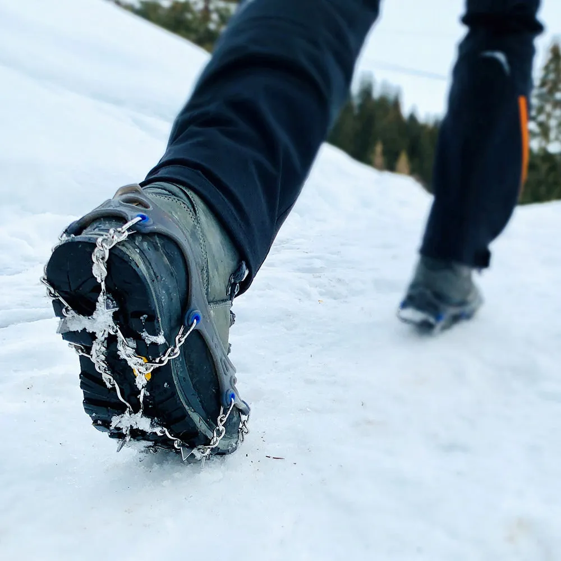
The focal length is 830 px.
Q1. Is it the second hiking boot @ (439, 295) or the snow chain spike traction device @ (142, 362) that's farther from the camera?
A1. the second hiking boot

Q2. What does the boot sole @ (158, 326) measure across, in cm?
A2. about 10.9cm

Q3. Quick check: width of the snow chain spike traction device @ (142, 362), in cm?
A3. about 11.1cm

